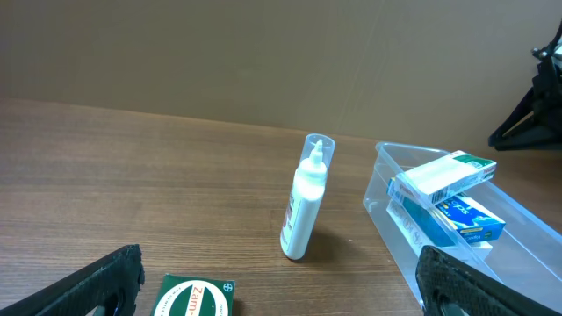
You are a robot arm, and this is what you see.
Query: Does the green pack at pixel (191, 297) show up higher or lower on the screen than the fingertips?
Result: Lower.
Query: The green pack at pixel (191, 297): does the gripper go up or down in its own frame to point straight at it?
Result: down
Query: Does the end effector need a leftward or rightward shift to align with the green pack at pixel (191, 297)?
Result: left
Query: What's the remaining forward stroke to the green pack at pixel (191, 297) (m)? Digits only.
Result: 0.084
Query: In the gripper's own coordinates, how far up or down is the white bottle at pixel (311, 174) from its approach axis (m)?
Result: down: 0.062
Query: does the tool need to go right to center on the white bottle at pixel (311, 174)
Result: Yes.
